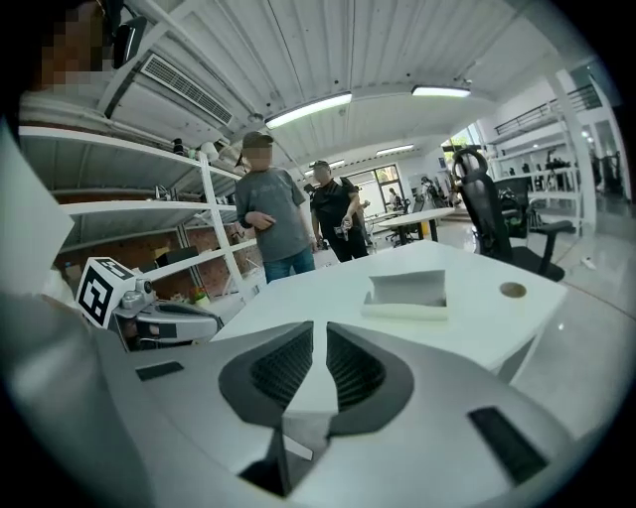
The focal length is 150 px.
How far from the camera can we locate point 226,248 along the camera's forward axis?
4.106ft

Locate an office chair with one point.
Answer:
[498, 217]

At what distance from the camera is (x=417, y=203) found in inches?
109.83

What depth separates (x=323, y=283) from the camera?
54.5 centimetres

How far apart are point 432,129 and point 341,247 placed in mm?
4611

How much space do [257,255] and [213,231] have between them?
1160 millimetres

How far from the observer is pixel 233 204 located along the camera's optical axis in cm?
165.9

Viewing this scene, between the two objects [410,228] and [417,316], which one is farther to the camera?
[410,228]

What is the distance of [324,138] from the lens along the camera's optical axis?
9.871 ft

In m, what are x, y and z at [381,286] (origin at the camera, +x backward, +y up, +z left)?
(-0.323, -0.080, -0.139)

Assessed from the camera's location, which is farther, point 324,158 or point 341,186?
point 324,158

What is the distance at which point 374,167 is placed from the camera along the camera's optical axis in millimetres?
4762

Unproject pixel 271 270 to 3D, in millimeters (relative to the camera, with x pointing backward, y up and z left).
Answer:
(-959, -127, 319)

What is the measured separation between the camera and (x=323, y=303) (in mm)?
405

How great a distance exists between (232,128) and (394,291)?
9.889 ft

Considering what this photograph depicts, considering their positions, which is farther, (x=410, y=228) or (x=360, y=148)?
(x=360, y=148)

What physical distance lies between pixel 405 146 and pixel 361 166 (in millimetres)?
1719

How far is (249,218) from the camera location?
2.837 feet
